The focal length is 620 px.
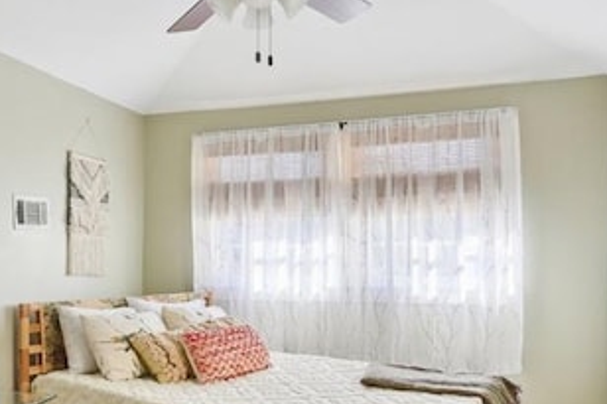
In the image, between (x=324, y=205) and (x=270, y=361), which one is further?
(x=324, y=205)

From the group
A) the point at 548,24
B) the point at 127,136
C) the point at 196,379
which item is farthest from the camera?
the point at 127,136

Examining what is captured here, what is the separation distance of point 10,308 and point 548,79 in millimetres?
3634

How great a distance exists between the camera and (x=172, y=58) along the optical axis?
4.48m

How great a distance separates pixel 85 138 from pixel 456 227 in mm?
2551

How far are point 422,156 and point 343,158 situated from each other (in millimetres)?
516

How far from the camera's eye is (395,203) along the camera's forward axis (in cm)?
447

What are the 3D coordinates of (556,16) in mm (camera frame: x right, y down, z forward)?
(1311, -976, 3833)

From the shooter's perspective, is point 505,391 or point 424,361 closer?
point 505,391

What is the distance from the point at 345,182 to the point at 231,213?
87 cm

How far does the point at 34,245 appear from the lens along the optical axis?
3.54m

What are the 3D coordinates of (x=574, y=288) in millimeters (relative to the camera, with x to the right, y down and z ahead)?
(1656, 568, 4331)

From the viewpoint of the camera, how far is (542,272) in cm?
438

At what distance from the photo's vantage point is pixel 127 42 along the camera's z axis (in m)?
3.95

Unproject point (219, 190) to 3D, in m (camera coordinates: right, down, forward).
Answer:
(-0.65, -0.09, 4.77)

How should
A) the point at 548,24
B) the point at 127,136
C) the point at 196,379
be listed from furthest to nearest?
the point at 127,136
the point at 548,24
the point at 196,379

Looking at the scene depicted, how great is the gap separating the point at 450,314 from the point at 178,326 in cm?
181

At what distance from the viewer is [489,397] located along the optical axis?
3.07 meters

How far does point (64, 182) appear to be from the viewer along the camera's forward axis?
3.87m

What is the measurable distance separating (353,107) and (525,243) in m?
1.45

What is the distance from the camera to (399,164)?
14.8 ft

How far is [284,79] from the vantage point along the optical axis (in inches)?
183
